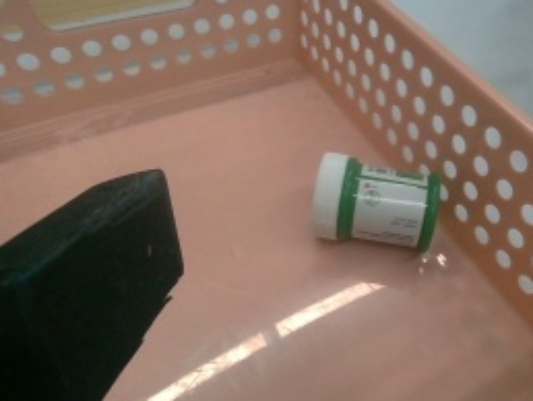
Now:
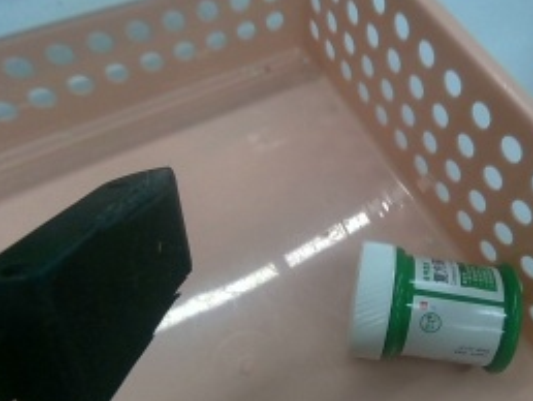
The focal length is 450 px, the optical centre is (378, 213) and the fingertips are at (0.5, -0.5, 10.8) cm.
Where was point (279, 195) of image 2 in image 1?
[270, 149]
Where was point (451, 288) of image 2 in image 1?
[388, 177]
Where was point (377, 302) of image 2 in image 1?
[330, 191]
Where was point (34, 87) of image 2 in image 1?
[100, 67]
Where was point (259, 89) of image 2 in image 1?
[261, 83]
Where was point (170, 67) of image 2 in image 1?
[195, 62]
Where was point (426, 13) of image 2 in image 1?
[390, 15]
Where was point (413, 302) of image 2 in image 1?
[358, 191]
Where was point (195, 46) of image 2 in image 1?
[215, 48]
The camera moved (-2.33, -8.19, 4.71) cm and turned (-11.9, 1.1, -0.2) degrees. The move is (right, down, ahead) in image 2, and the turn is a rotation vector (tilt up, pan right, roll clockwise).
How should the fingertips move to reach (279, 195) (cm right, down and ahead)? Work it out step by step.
Same point in image 1: (270, 149)
Lens distortion: small
With the camera's turn undone = (270, 149) rotated by (11.9, -1.1, 0.2) degrees = (255, 48)
Disparity in y = 48 - 195 = -147 px
Pixels from centre = 48 - 213 = -165 px
Depth = (focal length * move down - pixels from centre * move ahead) / disparity = (450 * (-8.19) - (-165) * 4.71) / (-147) = (-3685.5 - (-777.15)) / (-147) = -2908.35 / (-147) = 19.8 cm
Right of the camera = (x - centre x) * depth / focal length = (279 - 378) * 19.8 / 450 = -4.4 cm
Down from the camera = (y - centre y) * depth / focal length = (195 - 213) * 19.8 / 450 = -0.8 cm
Offset = (right, down, depth) - fingertips = (-4.4, -0.8, 19.8) - (0.5, -0.5, 10.8) = (-4.9, -0.3, 9.0) cm
If I closed now, would that point be between the fingertips? no
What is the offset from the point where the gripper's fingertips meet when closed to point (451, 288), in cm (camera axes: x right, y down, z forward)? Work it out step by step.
Same point in image 1: (388, 177)
Lens distortion: small
With the camera's turn undone = (388, 177) rotated by (11.9, -1.1, 0.2) degrees = (380, 80)
Disparity in y = 80 - 288 = -208 px
Pixels from centre = 80 - 213 = -133 px
Depth = (focal length * move down - pixels from centre * move ahead) / disparity = (450 * (-8.19) - (-133) * 4.71) / (-208) = (-3685.5 - (-626.43)) / (-208) = -3059.07 / (-208) = 14.7 cm
Right of the camera = (x - centre x) * depth / focal length = (451 - 378) * 14.7 / 450 = 2.4 cm
Down from the camera = (y - centre y) * depth / focal length = (288 - 213) * 14.7 / 450 = 2.5 cm
Offset = (right, down, depth) - fingertips = (2.4, 2.5, 14.7) - (0.5, -0.5, 10.8) = (1.9, 3.0, 3.9) cm
If I closed now, would that point be between the fingertips? no
